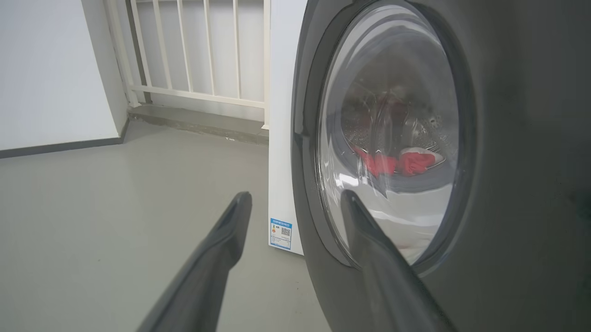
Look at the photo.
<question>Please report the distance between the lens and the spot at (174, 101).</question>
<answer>Close to 1.678 metres.</answer>
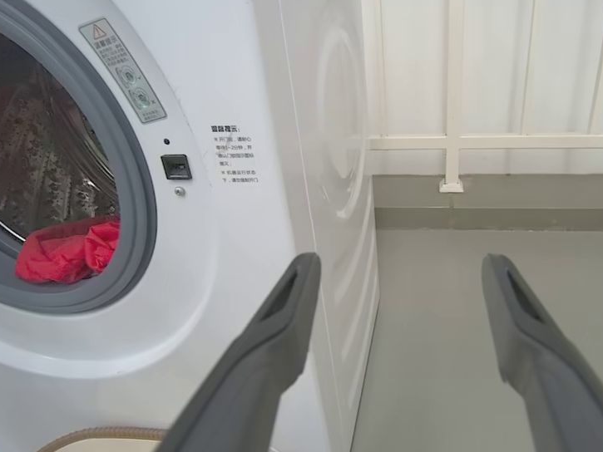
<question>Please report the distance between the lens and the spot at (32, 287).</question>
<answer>Close to 0.537 metres.</answer>
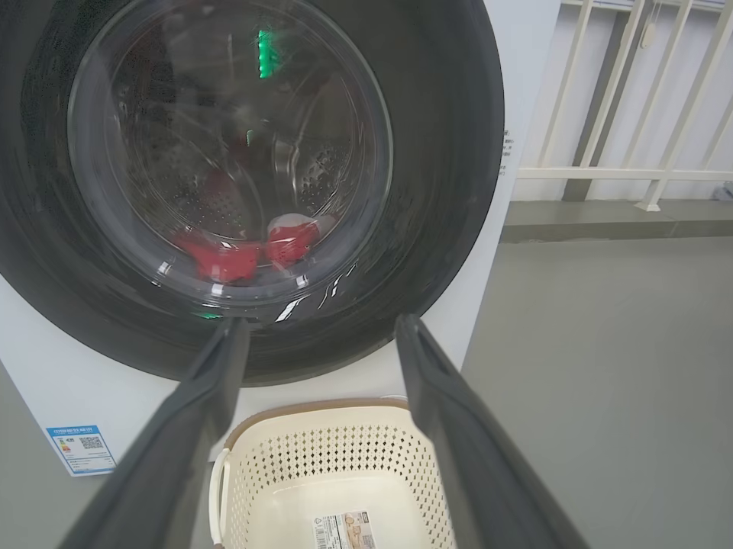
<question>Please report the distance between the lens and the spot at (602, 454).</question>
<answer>Close to 0.692 metres.</answer>
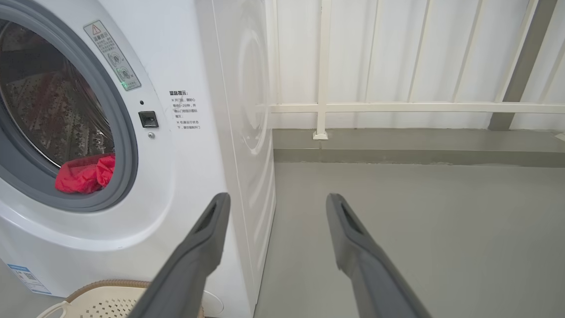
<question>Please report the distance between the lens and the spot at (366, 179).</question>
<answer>Close to 1.087 metres.</answer>
